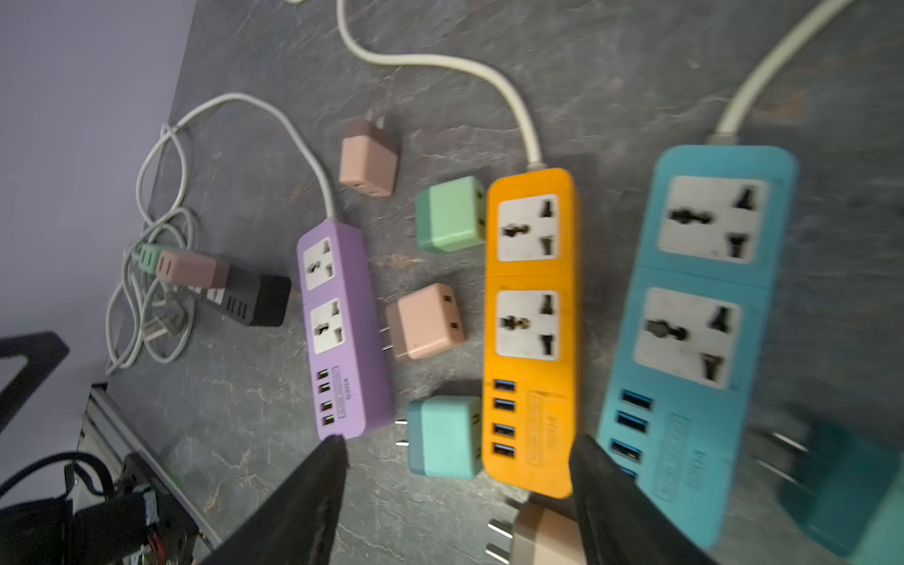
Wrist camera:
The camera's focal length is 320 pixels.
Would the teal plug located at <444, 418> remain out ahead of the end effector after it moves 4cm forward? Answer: yes
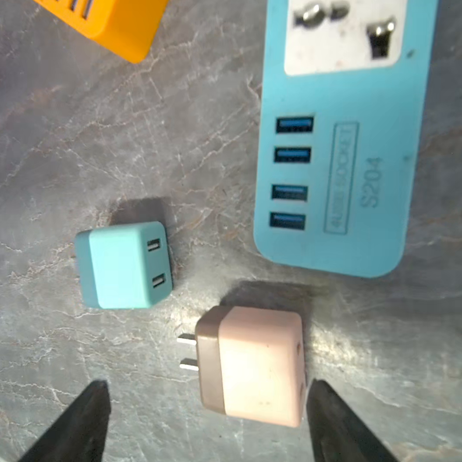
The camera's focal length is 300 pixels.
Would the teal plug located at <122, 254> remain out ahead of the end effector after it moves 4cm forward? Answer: yes
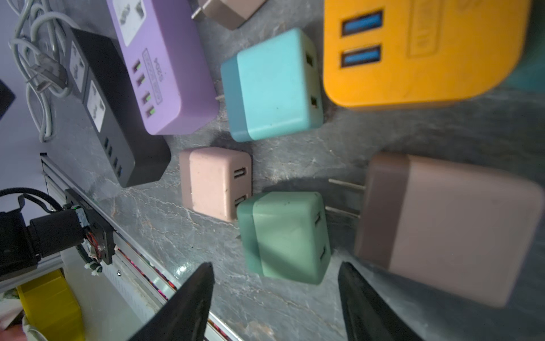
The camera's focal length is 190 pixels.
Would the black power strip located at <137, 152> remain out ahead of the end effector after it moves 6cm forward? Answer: yes
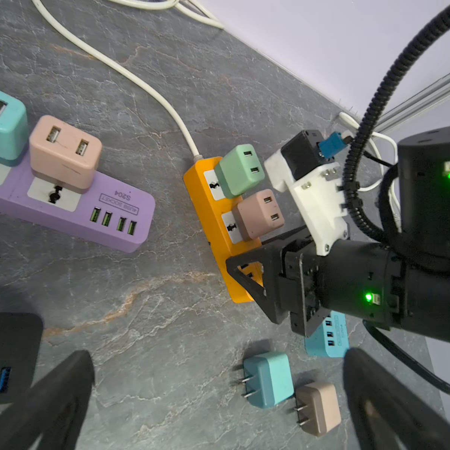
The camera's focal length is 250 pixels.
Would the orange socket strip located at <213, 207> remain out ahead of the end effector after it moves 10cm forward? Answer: yes
